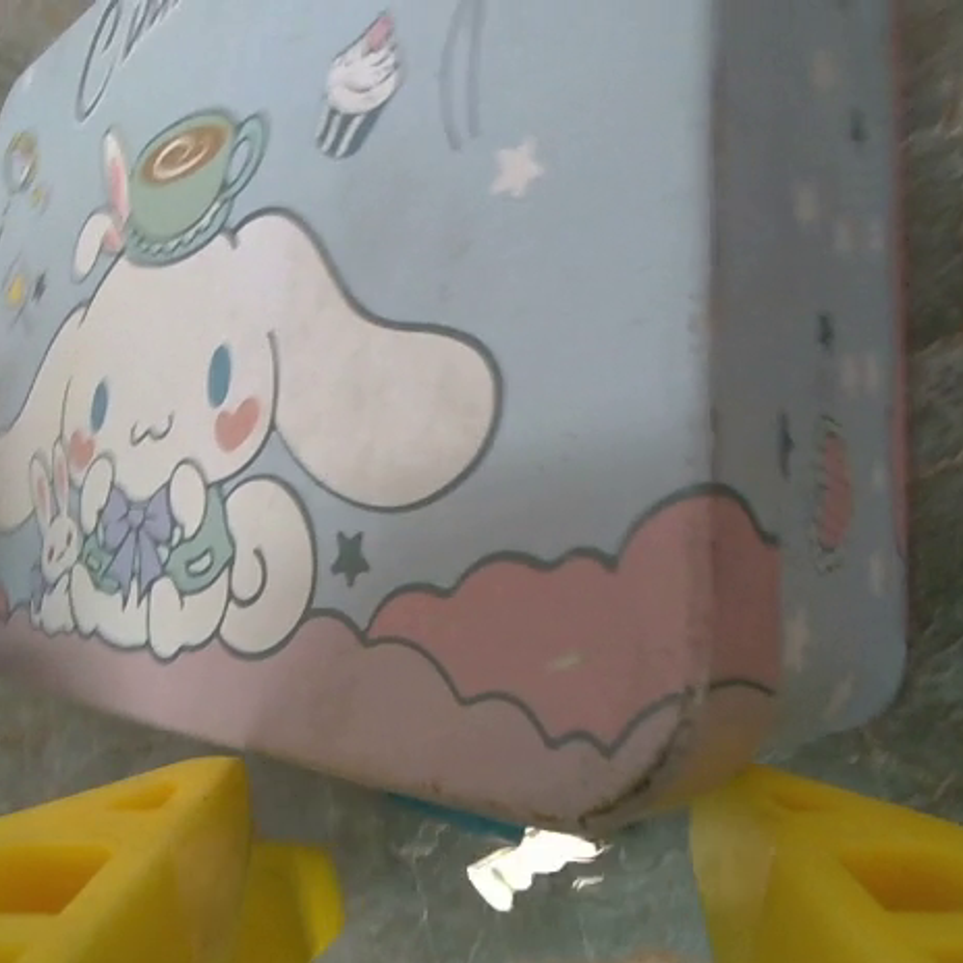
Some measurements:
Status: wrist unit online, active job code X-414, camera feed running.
- Along the hand's own axes, what displacement gets it to the bright glint at (534,862)? Roughly is fine.
- Relative to the jaws and in their own frame, the bright glint at (534,862) is 1 centimeter to the right, 6 centimeters down and 4 centimeters forward.
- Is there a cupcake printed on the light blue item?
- Yes, there is.
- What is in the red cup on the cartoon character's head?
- The cup is green, not red, and it holds what looks like coffee with a creamy swirl.
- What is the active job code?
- X-414
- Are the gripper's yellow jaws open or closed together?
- Open, spread apart
